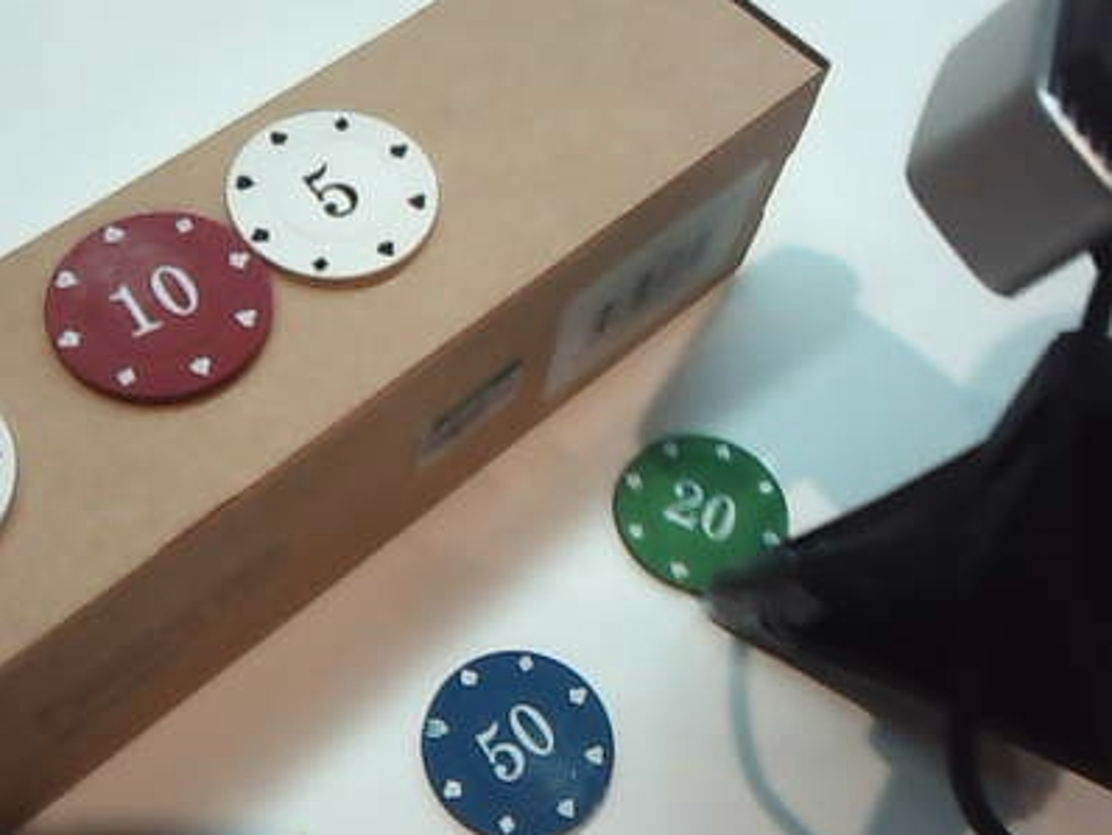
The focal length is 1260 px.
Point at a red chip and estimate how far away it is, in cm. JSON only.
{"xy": [160, 303], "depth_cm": 21.6}
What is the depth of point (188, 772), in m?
0.247
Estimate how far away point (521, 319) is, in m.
0.236
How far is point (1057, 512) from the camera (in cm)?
20.0
